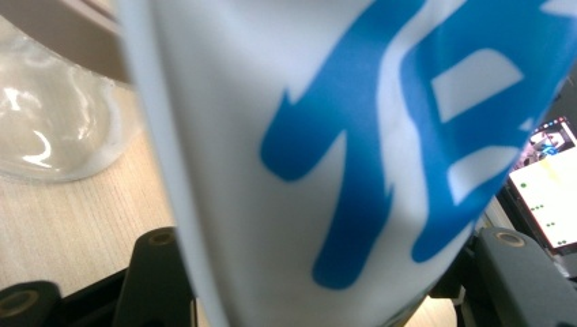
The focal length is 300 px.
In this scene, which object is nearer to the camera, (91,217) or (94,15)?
(94,15)

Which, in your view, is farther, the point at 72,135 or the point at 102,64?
the point at 72,135

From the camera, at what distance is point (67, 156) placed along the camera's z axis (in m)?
0.140

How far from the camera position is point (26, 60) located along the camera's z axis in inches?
5.79

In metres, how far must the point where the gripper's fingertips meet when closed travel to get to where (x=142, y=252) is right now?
0.063

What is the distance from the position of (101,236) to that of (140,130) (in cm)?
6.9

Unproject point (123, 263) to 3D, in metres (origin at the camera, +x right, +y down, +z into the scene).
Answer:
(-0.076, 0.046, 0.136)

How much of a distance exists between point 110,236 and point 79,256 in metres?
0.015

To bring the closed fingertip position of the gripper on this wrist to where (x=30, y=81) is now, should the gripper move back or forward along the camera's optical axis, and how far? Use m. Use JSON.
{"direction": "forward", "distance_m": 0.032}

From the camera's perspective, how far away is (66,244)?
0.404ft

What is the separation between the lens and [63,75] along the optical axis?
0.158 meters

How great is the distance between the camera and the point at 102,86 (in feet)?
0.565

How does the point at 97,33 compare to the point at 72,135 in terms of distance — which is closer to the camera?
the point at 97,33

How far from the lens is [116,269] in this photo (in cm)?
13.3

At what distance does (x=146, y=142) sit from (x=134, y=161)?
0.017 meters

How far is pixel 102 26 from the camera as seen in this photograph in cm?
7.5

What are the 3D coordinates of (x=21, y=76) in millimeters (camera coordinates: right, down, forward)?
(-129, -42, 142)

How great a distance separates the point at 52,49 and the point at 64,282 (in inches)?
3.57

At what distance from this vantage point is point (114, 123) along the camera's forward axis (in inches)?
6.58

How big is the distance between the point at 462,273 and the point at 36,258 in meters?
0.147

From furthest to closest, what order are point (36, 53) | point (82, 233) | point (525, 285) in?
point (36, 53) → point (82, 233) → point (525, 285)

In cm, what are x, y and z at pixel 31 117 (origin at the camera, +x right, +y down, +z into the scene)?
(-11.9, -2.1, 13.7)

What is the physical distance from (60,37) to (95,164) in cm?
8.8

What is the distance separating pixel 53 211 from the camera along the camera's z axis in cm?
12.5

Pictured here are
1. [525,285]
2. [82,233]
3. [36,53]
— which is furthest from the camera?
[36,53]

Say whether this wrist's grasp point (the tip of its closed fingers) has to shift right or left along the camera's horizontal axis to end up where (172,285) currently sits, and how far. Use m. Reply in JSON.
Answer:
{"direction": "left", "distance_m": 0.032}

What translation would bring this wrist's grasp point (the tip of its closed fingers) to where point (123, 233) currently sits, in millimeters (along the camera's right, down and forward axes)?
(-89, 27, 30)
